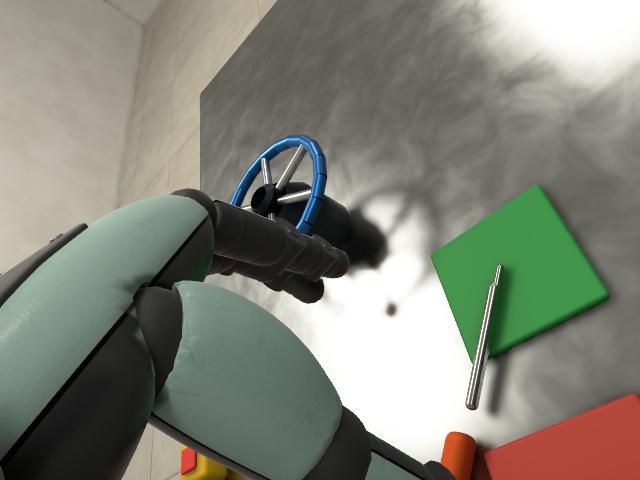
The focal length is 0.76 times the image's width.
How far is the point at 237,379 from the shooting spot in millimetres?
76

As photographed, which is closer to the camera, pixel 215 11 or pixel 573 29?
pixel 573 29

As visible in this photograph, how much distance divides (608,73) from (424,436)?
0.382 meters

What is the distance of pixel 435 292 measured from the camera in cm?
51.3

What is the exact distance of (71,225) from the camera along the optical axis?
3.992 m

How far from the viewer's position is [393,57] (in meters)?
0.721

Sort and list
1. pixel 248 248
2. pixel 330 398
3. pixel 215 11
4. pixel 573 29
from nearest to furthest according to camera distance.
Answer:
pixel 330 398
pixel 248 248
pixel 573 29
pixel 215 11

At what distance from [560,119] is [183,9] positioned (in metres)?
5.711

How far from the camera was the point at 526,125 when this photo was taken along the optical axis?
507 mm

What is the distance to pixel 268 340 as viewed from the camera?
8.1 cm

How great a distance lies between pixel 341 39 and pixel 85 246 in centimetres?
85.1

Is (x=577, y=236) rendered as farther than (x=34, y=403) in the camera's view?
Yes

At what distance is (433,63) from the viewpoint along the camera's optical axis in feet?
2.135

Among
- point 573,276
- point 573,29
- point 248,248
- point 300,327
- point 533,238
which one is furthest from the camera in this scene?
point 300,327

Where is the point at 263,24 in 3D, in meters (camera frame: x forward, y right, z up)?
(1.144, -0.131, 0.501)

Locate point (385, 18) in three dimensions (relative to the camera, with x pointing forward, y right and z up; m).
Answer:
(0.776, 0.103, 0.349)

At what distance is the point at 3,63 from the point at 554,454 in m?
5.399

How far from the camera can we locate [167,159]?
3.922m

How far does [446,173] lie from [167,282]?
514 millimetres

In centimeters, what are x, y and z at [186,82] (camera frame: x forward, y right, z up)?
(430.9, -117.0, 138.0)

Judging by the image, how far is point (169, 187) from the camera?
11.995ft

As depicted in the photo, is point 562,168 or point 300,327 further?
point 300,327

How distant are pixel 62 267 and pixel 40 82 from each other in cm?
548.2
